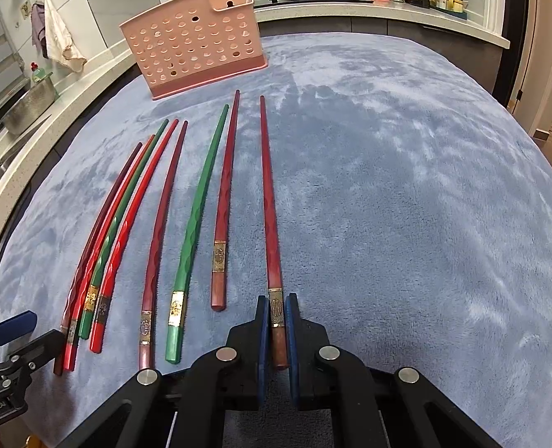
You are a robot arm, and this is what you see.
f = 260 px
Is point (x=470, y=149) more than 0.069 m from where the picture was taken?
yes
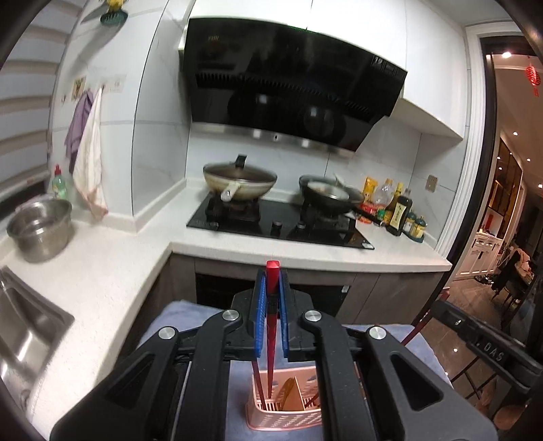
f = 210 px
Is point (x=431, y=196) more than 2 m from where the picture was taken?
no
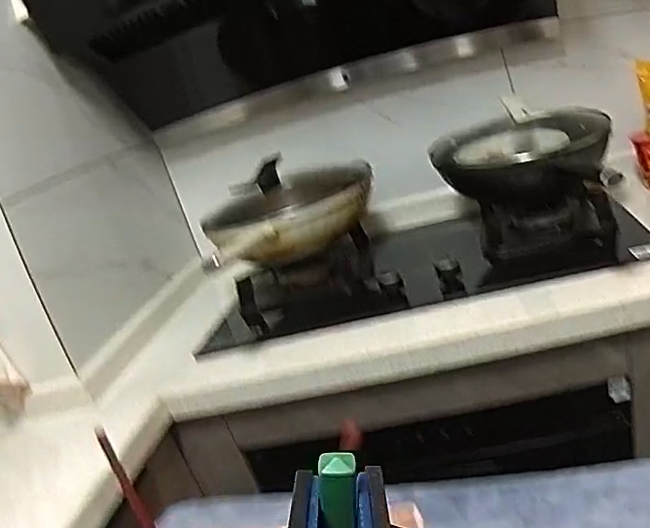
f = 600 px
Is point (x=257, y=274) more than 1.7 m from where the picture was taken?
no
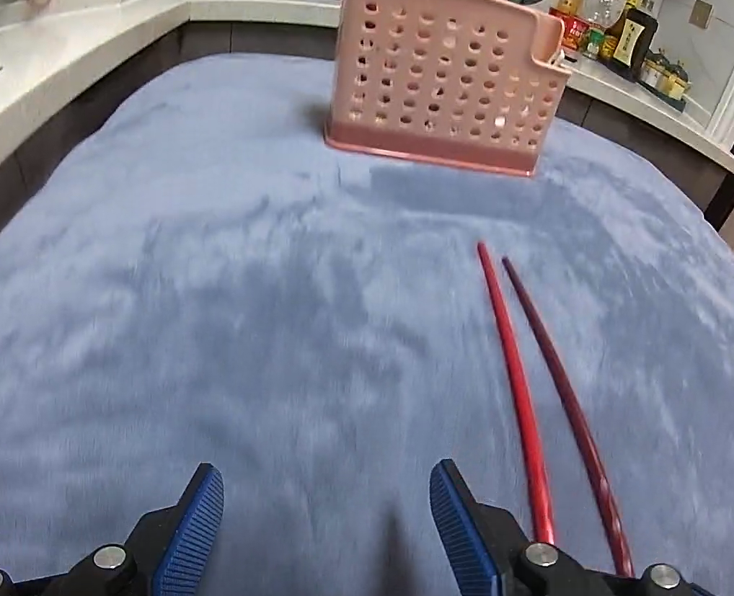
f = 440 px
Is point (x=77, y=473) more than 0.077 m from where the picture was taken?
yes
